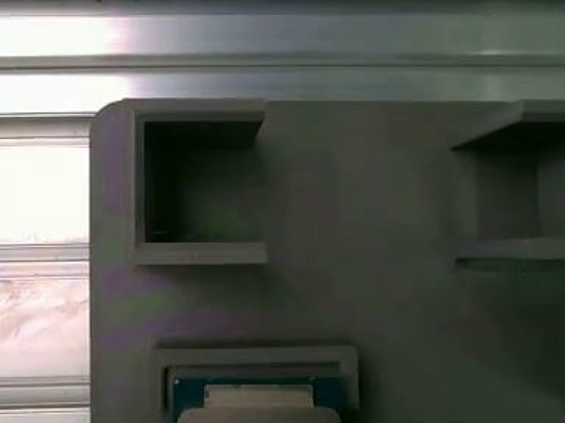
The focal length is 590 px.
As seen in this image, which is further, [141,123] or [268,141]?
[268,141]

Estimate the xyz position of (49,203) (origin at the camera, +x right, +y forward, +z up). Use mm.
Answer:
(-70, 171, 3)

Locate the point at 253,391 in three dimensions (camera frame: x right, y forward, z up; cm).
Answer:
(-0.8, 15.4, -4.8)

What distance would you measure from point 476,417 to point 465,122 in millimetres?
89

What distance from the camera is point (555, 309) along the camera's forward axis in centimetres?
18.4

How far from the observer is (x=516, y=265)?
7.14 inches

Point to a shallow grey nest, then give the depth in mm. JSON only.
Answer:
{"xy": [253, 360], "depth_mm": 160}

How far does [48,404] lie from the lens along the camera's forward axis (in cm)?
16.8

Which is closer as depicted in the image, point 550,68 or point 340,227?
point 340,227

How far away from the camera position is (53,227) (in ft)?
0.562

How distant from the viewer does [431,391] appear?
0.584 ft

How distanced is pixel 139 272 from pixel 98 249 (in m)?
0.014

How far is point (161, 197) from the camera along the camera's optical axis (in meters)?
0.163

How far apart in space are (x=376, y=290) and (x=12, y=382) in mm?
112

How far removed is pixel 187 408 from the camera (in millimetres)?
150

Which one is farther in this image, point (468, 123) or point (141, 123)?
point (468, 123)

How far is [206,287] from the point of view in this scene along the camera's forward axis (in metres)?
0.170

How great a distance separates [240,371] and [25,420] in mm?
69
